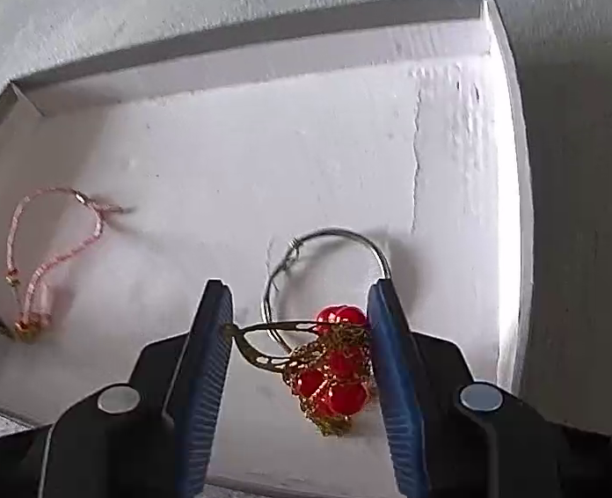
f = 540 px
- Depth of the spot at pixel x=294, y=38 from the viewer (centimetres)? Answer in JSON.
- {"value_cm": 23.7}
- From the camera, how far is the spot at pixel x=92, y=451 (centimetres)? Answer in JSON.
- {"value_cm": 7.0}
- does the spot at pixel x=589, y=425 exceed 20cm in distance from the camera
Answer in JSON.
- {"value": false}
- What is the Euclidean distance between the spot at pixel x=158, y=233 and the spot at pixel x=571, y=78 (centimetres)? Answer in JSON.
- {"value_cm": 19.6}
